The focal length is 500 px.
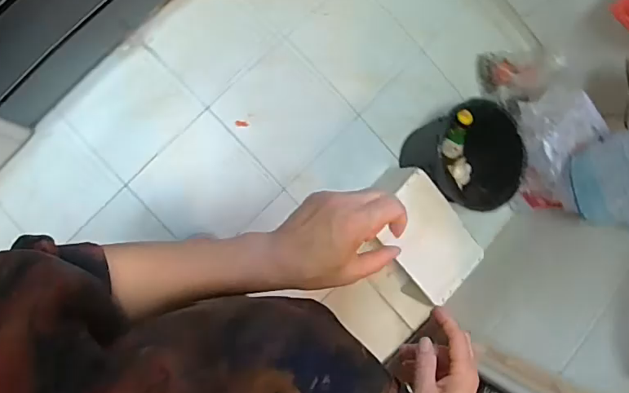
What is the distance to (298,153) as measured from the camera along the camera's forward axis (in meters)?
1.307

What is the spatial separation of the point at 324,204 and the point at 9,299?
10.29 inches

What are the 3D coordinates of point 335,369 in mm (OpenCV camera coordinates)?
(17, 111, 312)

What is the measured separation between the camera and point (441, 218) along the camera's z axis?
119.1 cm

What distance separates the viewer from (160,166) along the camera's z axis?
1.241m

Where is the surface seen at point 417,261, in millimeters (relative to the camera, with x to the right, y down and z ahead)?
(254, 155, 1198)

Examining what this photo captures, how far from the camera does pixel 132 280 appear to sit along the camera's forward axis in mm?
386

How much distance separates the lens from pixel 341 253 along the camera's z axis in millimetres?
406

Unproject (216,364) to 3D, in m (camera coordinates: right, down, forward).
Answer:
(-0.050, 0.090, 0.254)

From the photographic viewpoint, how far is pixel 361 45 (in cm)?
134.8

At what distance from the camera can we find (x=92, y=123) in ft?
3.914

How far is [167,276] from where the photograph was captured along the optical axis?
1.291 feet

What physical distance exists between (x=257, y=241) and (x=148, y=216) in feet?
2.969

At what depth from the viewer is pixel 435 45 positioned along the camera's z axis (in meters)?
1.414
